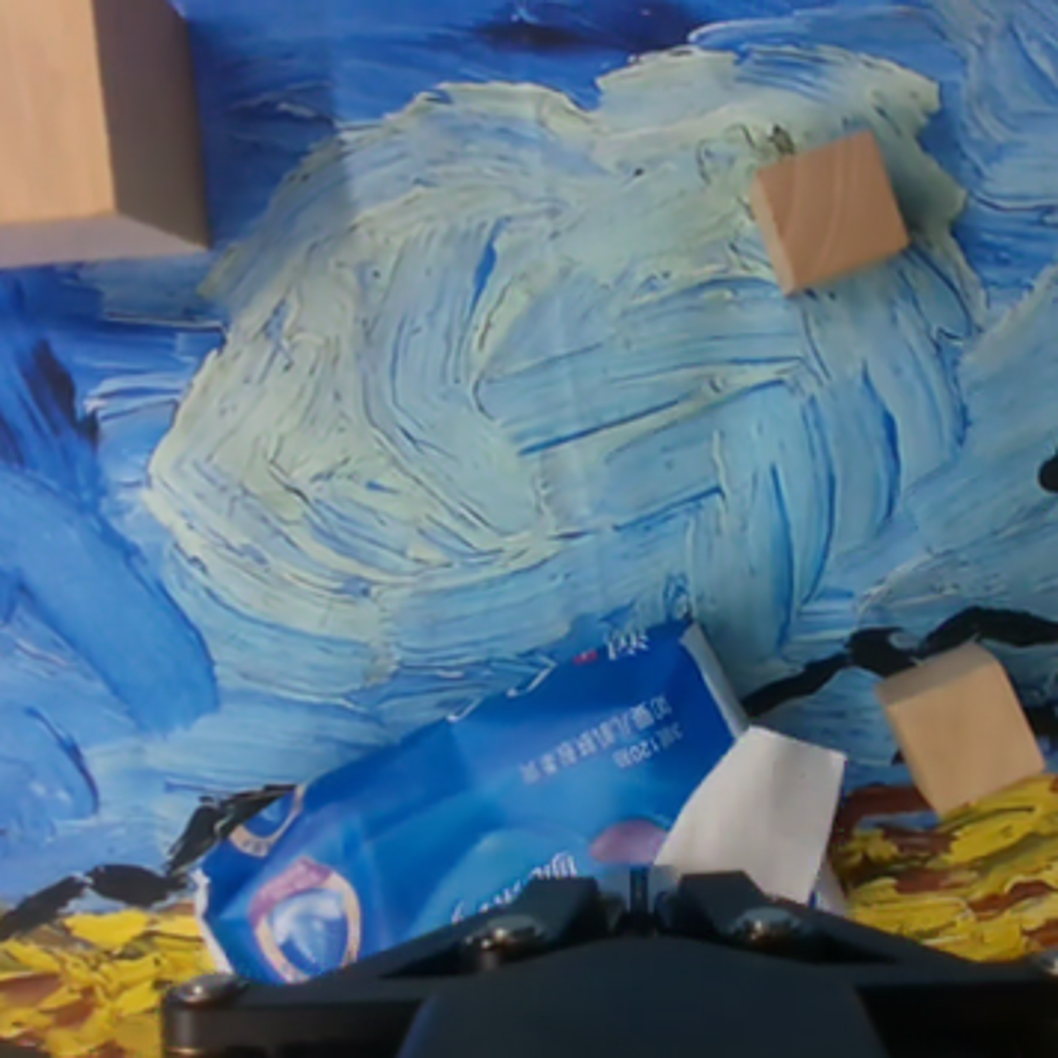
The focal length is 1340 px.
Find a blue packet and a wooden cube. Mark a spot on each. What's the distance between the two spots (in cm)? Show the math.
Blue packet: at (539, 786), depth ~ 31.8 cm
Wooden cube: at (16, 105), depth ~ 29.2 cm
Offset across the image ~ 18.9 cm
Depth offset = 31.8 - 29.2 = 2.6 cm
Straight-line distance = sqrt(offset across the image**2 + depth offset**2) = sqrt(18.9**2 + 2.6**2) = 19.1 cm
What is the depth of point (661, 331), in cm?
35.2
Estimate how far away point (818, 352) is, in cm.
35.3
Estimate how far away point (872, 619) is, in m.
0.36
